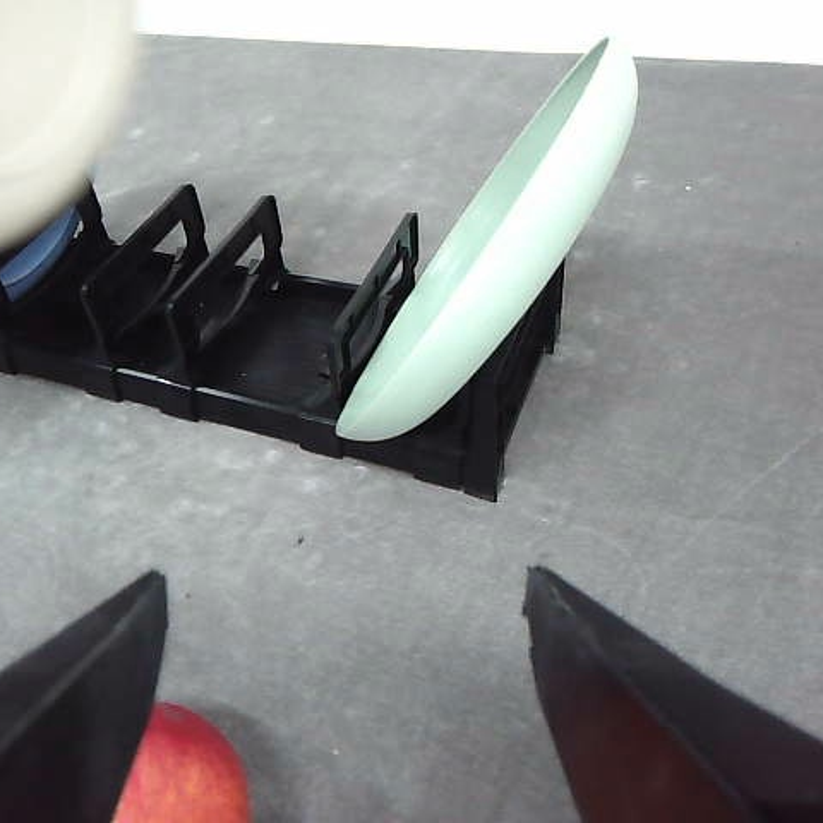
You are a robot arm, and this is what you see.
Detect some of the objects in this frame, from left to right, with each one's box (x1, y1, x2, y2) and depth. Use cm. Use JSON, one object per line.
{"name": "red apple", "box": [113, 703, 250, 823], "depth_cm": 23.2}
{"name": "light green plate", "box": [336, 39, 638, 441], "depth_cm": 24.5}

